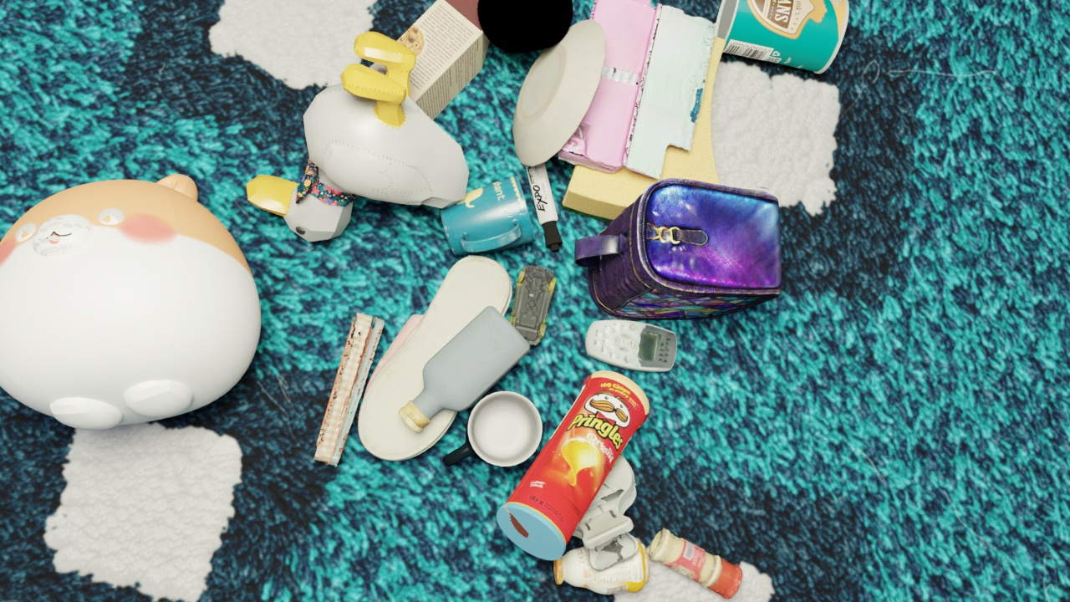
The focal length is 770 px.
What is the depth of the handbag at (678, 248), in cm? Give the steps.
Edge pixels: (575, 247), (781, 247)
Physical size across the view ≈ 24.2 cm
Size in pixels = 781 - 575 = 206 px
Distance from the camera = focal length · physical size / size in pixels = 770 · 24.2 / 206 = 90.5 cm
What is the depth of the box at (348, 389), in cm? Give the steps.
Edge pixels: (370, 316), (324, 463)
Physical size across the view ≈ 18.5 cm
Size in pixels = √((370 - 324)² + (463 - 316)²) = 154 px
Distance from the camera = focal length · physical size / size in pixels = 770 · 18.5 / 154 = 92.5 cm
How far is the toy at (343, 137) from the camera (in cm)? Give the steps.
Edge pixels: (415, 55), (288, 227)
Physical size across the view ≈ 24.5 cm
Size in pixels = √((415 - 288)² + (227 - 55)²) = 214 px
Distance from the camera = focal length · physical size / size in pixels = 770 · 24.5 / 214 = 88.2 cm
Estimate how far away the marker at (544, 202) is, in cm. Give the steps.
Edge pixels: (534, 166), (556, 251)
Physical size across the view ≈ 11.3 cm
Size in pixels = √((556 - 534)² + (251 - 166)²) = 88 px
Distance from the camera = focal length · physical size / size in pixels = 770 · 11.3 / 88 = 98.9 cm
